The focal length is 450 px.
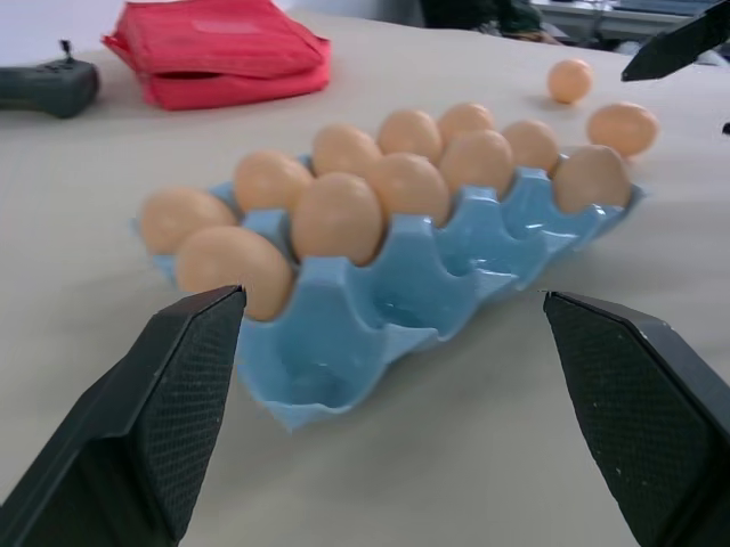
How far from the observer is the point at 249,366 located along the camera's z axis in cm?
14.8

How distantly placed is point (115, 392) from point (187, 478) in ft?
0.07

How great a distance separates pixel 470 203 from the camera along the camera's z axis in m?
0.21

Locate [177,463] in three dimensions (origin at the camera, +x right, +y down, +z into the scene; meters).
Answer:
(-0.028, 0.028, 0.067)

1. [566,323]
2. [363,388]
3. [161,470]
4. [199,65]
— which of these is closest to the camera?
[161,470]

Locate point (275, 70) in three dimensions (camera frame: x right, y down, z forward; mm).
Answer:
(-84, -200, 436)

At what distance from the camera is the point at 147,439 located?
0.195ft

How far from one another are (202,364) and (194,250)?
97mm

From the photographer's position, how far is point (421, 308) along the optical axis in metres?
0.19

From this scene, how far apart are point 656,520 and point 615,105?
0.34m

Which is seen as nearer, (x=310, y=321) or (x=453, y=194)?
(x=310, y=321)

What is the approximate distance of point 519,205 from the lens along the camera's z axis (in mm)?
225

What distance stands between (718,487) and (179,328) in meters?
0.08

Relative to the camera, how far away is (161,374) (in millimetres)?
63

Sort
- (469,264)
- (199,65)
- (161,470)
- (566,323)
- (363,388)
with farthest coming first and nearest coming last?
1. (199,65)
2. (469,264)
3. (363,388)
4. (566,323)
5. (161,470)

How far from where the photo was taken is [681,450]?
61mm

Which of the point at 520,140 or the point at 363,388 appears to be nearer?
the point at 363,388

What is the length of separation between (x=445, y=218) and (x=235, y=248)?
98mm

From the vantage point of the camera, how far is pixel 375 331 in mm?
159

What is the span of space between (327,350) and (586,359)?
0.10m

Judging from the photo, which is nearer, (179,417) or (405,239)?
(179,417)

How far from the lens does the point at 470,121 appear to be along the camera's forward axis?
252 mm

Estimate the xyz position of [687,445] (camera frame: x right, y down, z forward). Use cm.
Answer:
(4.4, 2.3, 6.0)
